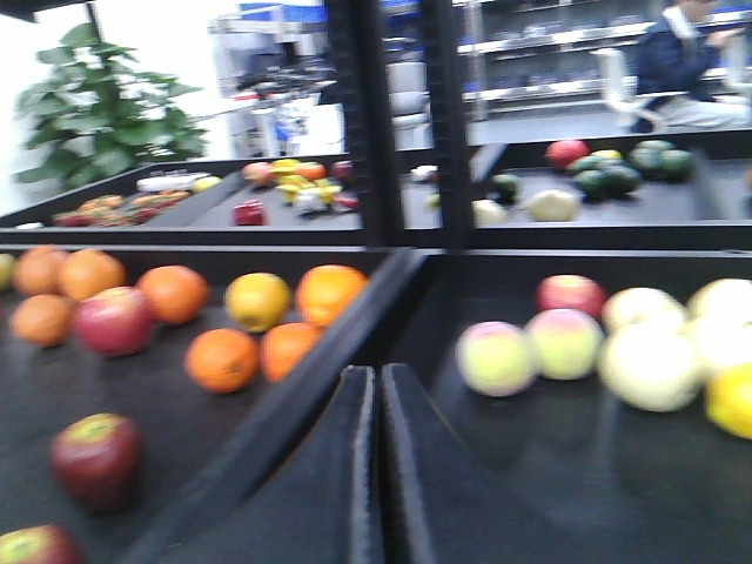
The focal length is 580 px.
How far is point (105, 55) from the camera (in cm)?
271.9
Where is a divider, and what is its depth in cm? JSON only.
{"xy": [300, 389], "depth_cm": 54.9}
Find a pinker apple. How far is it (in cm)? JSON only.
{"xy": [112, 321], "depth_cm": 77.4}
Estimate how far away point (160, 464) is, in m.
0.576
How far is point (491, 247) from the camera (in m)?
0.913
